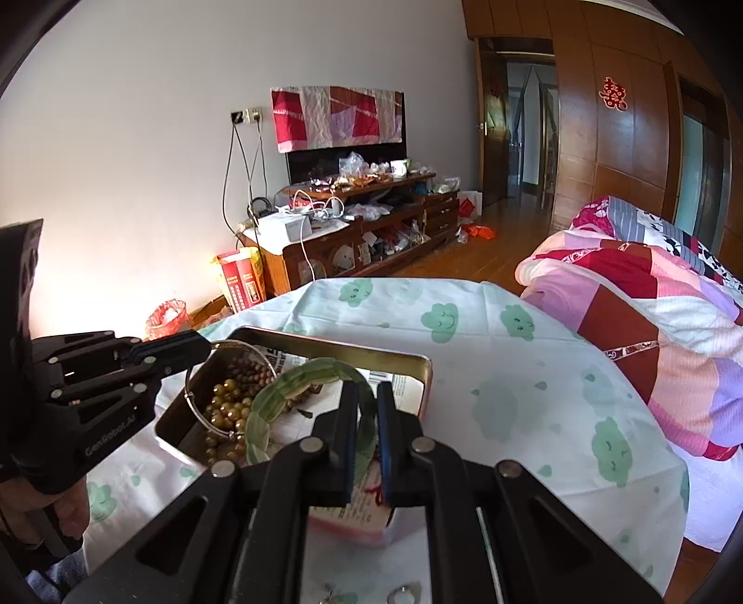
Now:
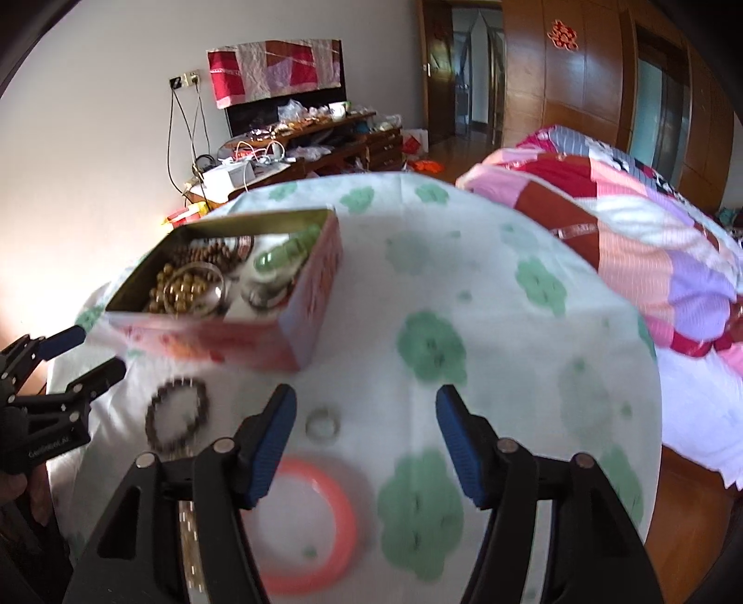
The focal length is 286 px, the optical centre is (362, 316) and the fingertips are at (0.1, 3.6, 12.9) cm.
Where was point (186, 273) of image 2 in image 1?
[249, 398]
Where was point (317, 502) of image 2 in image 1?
out of view
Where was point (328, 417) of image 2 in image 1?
[409, 591]
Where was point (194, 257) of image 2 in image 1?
[259, 378]
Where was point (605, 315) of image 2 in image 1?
[658, 481]
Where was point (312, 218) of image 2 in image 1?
[409, 367]
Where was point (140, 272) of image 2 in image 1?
[194, 385]
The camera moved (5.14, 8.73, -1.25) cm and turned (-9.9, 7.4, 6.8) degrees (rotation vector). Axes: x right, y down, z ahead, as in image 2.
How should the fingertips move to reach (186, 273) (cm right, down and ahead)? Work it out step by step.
In image 1: (249, 398)
Lens distortion: too large to triangulate
Estimated depth ≈ 24.1 cm
Right of the camera ≈ -17.3 cm
Down from the camera ≈ -4.3 cm
Offset = (right, down, depth) - fingertips = (-17.3, -4.3, 24.1) - (0.1, 3.6, 12.9) = (-17.4, -7.9, 11.2) cm
If I closed now, would that point be between the fingertips? no
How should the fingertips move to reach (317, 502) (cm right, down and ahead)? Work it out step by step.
In image 1: out of view, so can't triangulate
Estimated depth ≈ 12.2 cm
Right of the camera ≈ -2.3 cm
Down from the camera ≈ 9.4 cm
Offset = (right, down, depth) - fingertips = (-2.3, 9.4, 12.2) - (0.1, 3.6, 12.9) = (-2.4, 5.8, -0.7) cm
If I closed now, would that point be between the fingertips? no
